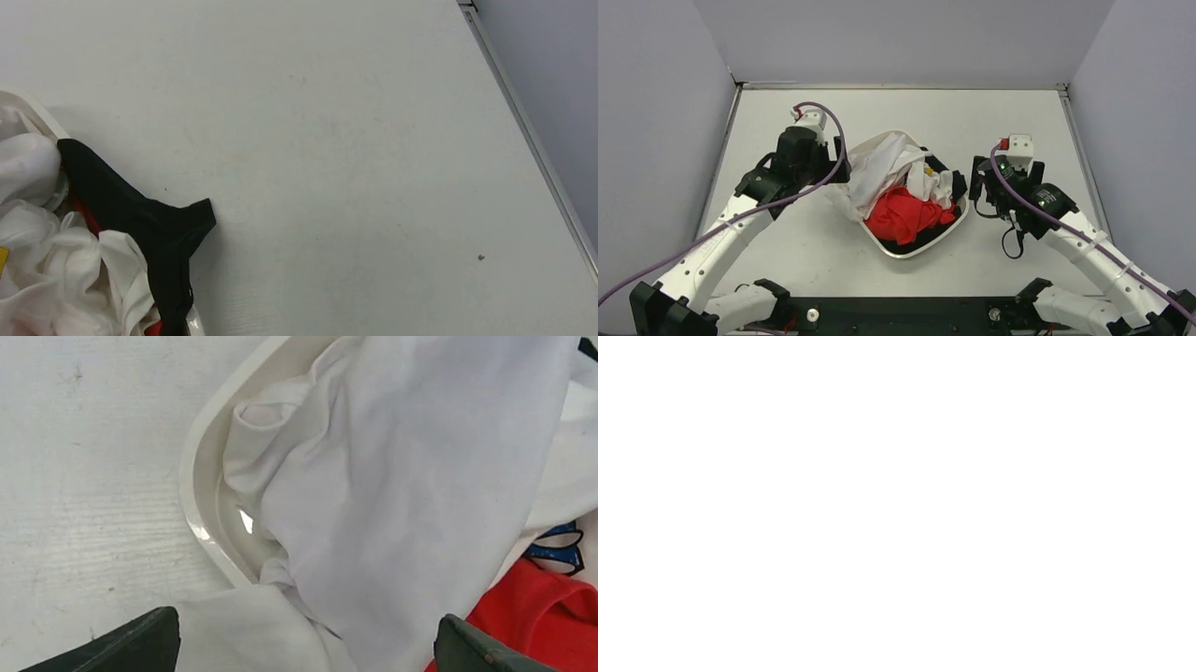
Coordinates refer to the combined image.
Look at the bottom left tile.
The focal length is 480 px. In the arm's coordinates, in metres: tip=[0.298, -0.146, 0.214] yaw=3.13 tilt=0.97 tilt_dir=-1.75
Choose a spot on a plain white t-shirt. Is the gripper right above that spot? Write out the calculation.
Plain white t-shirt: pixel (422, 452)
Spot straight below the gripper: (249, 608)
Gap right in the image ≈ 0.077 m
Gap up in the image ≈ 0.084 m
Image right, in the arm's axes = (cos(yaw), sin(yaw)) = (cos(3.13), sin(3.13)) = (-1.000, 0.012)
Image up, in the arm's axes = (-sin(yaw), cos(yaw)) = (-0.012, -1.000)
Move = gap right × image right + gap up × image up = 0.077 × (-1.000, 0.012) + 0.084 × (-0.012, -1.000) = (-0.078, -0.083) m
New position = tip + move = (0.298, -0.146) + (-0.078, -0.083) = (0.220, -0.229) m
Length of the move = √((-0.078)² + (-0.083)²) = 0.114 m
Lined up (within 0.02 m)? 0.114 ≥ 0.02, so no
